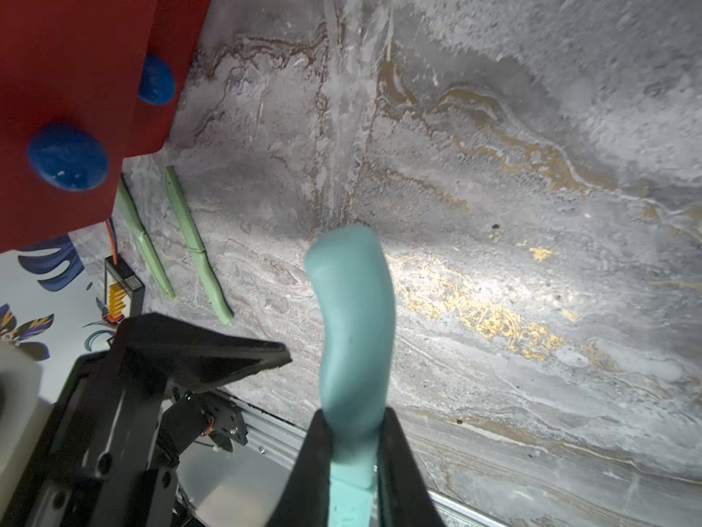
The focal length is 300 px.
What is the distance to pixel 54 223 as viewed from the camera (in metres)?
0.190

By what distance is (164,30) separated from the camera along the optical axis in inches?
7.91

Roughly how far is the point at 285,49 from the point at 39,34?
4.67 inches

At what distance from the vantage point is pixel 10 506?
0.404 feet

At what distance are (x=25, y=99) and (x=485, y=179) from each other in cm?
22.6

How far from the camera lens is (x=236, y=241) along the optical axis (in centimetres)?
29.5

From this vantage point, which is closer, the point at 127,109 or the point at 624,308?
the point at 624,308

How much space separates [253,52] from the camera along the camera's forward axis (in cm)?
20.4

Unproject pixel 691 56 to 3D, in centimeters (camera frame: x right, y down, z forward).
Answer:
(13.3, -7.5, 11.0)

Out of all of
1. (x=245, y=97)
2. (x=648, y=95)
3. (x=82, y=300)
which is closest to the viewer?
(x=648, y=95)

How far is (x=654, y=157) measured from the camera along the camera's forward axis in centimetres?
12.6

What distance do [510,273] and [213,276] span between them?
300 millimetres

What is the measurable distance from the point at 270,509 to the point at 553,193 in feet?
2.067

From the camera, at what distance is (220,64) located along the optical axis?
0.729ft

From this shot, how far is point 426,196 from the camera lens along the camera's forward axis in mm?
183

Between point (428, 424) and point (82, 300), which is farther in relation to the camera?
point (82, 300)

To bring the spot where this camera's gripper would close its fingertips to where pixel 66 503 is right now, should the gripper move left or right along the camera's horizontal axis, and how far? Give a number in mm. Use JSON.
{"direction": "left", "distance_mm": 131}

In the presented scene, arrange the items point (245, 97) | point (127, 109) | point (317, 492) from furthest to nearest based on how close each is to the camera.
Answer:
point (245, 97), point (127, 109), point (317, 492)

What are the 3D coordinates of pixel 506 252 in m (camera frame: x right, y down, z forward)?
(0.093, -0.006, 0.172)

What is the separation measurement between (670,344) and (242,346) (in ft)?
0.757

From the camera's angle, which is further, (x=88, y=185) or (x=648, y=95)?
(x=88, y=185)

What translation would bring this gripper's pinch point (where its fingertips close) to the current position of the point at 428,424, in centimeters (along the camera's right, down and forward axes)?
(6.5, 8.2, 16.4)

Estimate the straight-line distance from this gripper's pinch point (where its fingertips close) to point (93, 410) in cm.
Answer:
14.0

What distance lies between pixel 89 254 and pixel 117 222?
0.170 metres

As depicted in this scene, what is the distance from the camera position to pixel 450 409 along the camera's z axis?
0.789ft

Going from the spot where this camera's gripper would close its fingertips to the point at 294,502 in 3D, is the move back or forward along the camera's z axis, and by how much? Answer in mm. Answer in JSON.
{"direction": "back", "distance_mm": 35}

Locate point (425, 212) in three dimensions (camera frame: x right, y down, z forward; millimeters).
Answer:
(48, -31, 187)
